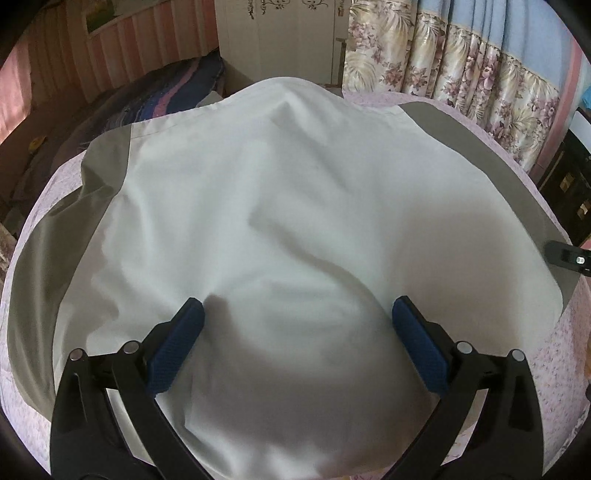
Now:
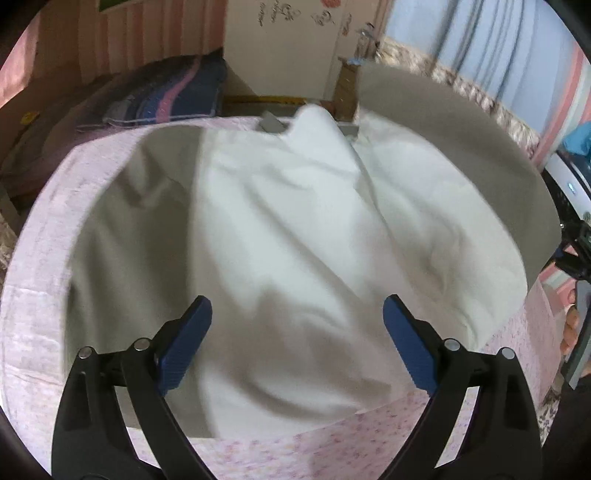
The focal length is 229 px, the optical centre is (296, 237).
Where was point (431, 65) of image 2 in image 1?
[413, 11]
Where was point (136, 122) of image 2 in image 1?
hidden
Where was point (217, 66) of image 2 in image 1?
[212, 64]
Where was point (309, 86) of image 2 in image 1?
[313, 72]
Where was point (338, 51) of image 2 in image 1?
[336, 33]
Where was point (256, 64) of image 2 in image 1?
[255, 57]
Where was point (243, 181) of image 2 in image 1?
[145, 174]
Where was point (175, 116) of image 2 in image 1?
hidden
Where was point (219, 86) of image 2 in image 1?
[214, 83]
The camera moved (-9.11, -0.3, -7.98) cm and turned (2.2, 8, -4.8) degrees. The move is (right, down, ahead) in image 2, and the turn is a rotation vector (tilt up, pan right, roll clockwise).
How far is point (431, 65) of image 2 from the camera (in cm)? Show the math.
Match in image 1: (413, 11)
Lens distortion: too large to triangulate
Depth by eye: about 36.7 cm
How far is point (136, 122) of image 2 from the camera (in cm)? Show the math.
Match in image 1: hidden, so can't triangulate
Depth by eye: about 84.5 cm
